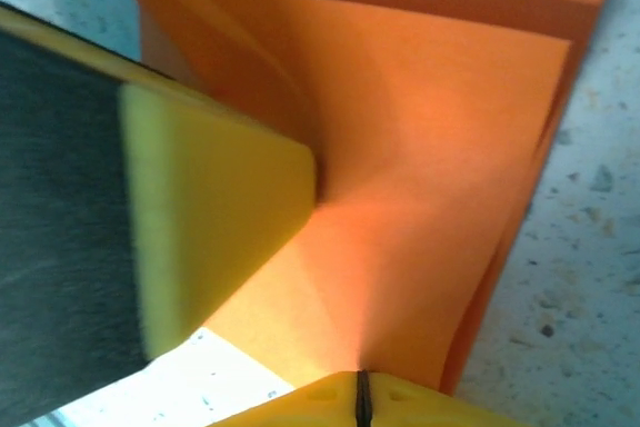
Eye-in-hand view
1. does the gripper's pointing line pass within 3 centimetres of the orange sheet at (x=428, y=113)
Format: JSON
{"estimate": false}
